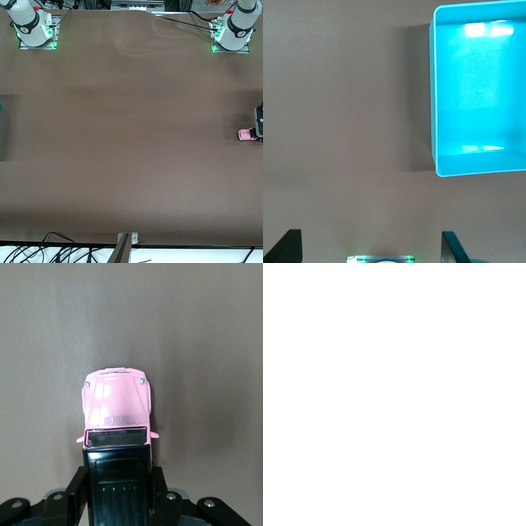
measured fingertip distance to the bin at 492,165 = 17.2 in.
